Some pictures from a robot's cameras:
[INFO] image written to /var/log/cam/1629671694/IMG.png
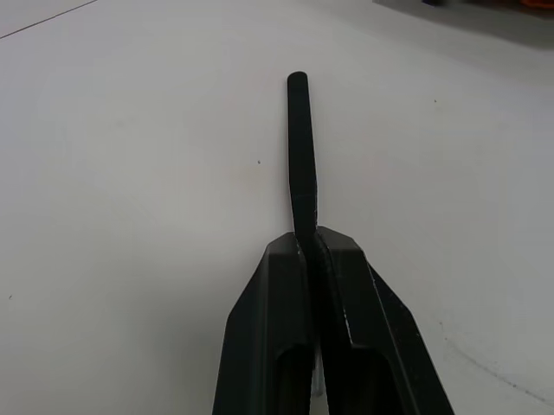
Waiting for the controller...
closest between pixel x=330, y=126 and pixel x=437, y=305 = pixel x=437, y=305
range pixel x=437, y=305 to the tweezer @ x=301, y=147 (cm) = 6.6
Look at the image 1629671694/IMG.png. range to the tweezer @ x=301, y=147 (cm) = 12.1
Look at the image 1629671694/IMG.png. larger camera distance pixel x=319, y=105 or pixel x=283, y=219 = pixel x=319, y=105
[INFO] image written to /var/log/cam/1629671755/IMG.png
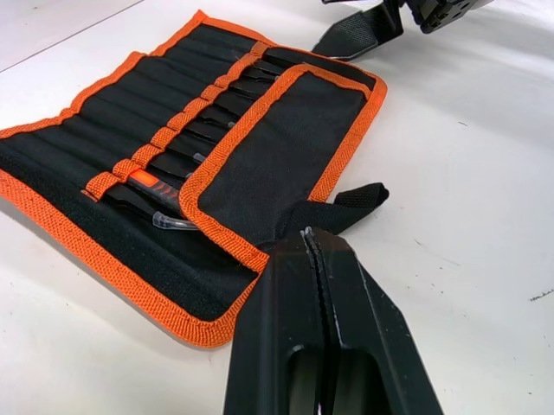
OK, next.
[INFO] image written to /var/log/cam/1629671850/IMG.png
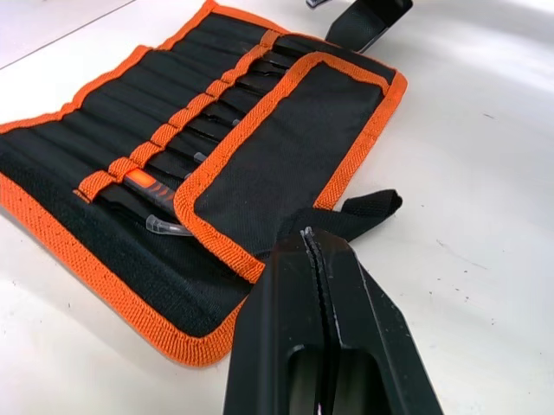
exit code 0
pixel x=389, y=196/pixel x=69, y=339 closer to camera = pixel x=69, y=339
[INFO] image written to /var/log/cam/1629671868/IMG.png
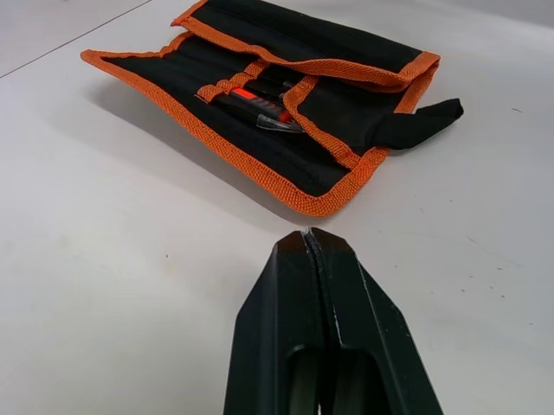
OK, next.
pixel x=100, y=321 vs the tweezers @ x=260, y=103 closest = pixel x=100, y=321
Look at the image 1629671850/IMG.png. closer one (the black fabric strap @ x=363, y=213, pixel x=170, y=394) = pixel x=170, y=394
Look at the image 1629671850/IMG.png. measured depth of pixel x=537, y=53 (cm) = 24.5
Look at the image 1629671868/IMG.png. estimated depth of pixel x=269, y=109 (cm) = 19.3
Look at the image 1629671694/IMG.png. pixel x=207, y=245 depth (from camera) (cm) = 10.5
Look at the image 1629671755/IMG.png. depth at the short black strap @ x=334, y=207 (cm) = 16.5
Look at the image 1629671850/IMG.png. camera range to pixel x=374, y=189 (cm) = 17.2
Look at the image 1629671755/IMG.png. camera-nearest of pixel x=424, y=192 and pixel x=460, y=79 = pixel x=424, y=192
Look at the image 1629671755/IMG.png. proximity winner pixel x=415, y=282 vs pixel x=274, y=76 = pixel x=415, y=282
